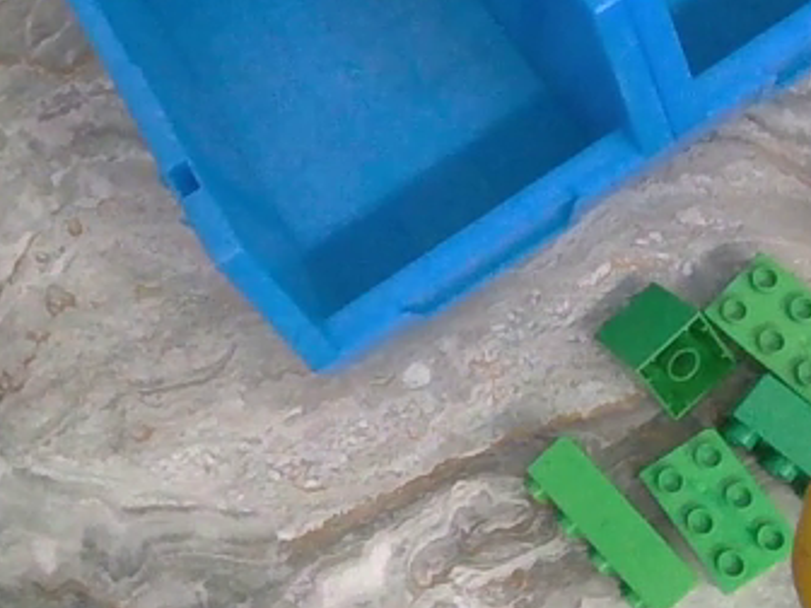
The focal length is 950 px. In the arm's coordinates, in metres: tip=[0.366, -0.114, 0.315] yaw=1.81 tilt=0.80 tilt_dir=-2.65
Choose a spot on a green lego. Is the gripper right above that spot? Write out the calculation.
Green lego: at (626, 548)
Spot straight below the gripper: (513, 500)
Gap right in the image ≈ 0.038 m
Gap up in the image ≈ -0.016 m
Image right, in the arm's axes = (cos(yaw), sin(yaw)) = (cos(1.81), sin(1.81)) = (-0.237, 0.972)
Image up, in the arm's axes = (-sin(yaw), cos(yaw)) = (-0.972, -0.237)
Move = gap right × image right + gap up × image up = 0.038 × (-0.237, 0.972) + (-0.016) × (-0.972, -0.237) = (0.007, 0.041) m
Goal = tip + move = (0.366, -0.114) + (0.007, 0.041) = (0.373, -0.073) m
Length of the move = √(0.007² + 0.041²) = 0.042 m
Lined up (within 0.02 m)? 0.042 ≥ 0.02, so no
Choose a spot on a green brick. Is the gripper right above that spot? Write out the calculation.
Green brick: at (766, 310)
Spot straight below the gripper: (513, 500)
Gap right in the image ≈ 0.095 m
Gap up in the image ≈ 0.065 m
Image right, in the arm's axes = (cos(yaw), sin(yaw)) = (cos(1.81), sin(1.81)) = (-0.237, 0.972)
Image up, in the arm's axes = (-sin(yaw), cos(yaw)) = (-0.972, -0.237)
Move = gap right × image right + gap up × image up = 0.095 × (-0.237, 0.972) + 0.065 × (-0.972, -0.237) = (-0.086, 0.077) m
Goal = tip + move = (0.366, -0.114) + (-0.086, 0.077) = (0.280, -0.037) m
Length of the move = √((-0.086)² + 0.077²) = 0.115 m
Lined up (within 0.02 m)? 0.115 ≥ 0.02, so no
